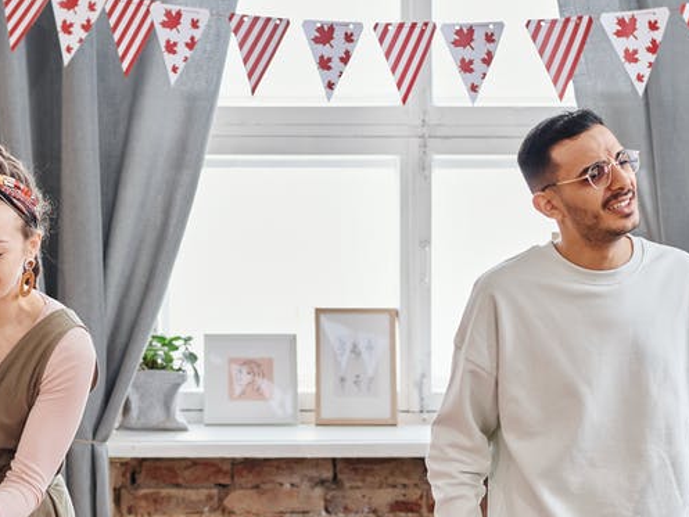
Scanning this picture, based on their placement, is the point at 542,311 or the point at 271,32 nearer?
the point at 542,311

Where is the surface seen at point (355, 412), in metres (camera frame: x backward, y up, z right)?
(-4.35, -0.44, 0.03)

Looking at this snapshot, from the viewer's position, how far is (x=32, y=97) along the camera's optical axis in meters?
4.19

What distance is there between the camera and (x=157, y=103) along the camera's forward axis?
4180mm

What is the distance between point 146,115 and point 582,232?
1702 mm

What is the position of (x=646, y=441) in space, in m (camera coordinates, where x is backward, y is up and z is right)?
(-2.73, -0.33, 0.54)

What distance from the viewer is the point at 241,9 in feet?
14.7

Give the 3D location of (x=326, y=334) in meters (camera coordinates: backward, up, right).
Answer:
(-4.36, -0.22, -0.05)

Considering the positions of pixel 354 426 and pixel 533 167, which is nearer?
pixel 533 167

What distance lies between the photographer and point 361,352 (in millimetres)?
4383

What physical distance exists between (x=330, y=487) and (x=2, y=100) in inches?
55.8

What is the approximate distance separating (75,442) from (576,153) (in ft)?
5.83

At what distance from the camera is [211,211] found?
14.8 feet

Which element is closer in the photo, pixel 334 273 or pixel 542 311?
pixel 542 311

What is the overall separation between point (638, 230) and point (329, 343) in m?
0.93

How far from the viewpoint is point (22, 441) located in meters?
2.73

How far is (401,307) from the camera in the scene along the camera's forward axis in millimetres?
4516

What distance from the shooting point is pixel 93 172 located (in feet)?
13.5

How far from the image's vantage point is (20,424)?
9.18 ft

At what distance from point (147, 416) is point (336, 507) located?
60 cm

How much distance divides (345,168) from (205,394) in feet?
2.64
